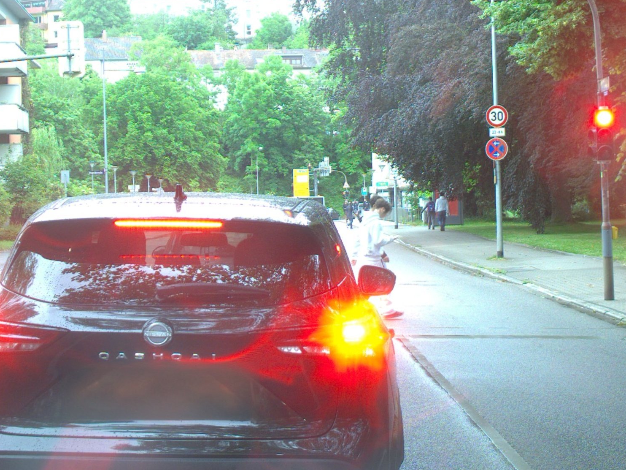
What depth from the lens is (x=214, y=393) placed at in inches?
203

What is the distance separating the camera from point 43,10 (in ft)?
242

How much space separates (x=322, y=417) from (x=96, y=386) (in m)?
0.81

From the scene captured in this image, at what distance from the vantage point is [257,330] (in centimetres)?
513

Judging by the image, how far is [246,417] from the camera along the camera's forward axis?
5.12 metres

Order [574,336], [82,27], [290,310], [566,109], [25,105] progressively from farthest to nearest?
[25,105], [566,109], [82,27], [574,336], [290,310]

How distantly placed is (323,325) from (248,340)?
11.0 inches

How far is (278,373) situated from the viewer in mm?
5136

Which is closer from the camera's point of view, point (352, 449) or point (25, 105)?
point (352, 449)

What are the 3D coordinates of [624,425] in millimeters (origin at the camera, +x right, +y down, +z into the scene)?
(2281, 1382, 10634)

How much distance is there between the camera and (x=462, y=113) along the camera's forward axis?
51.0 meters

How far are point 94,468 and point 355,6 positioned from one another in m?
58.9

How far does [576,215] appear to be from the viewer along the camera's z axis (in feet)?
204

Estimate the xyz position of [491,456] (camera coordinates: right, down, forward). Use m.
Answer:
(1.14, 1.41, 9.30)

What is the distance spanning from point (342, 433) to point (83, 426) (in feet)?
3.02

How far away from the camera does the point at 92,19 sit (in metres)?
35.5

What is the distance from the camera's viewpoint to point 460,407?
11510 millimetres

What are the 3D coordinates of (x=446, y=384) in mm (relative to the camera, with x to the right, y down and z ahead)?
(1214, 1340, 13124)

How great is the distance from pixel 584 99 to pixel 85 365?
48537 millimetres

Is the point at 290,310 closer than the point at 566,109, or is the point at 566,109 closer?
the point at 290,310

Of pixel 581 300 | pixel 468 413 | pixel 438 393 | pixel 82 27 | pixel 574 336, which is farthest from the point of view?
pixel 82 27

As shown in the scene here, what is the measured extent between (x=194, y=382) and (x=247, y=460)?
1.09 feet

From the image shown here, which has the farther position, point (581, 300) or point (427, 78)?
point (427, 78)
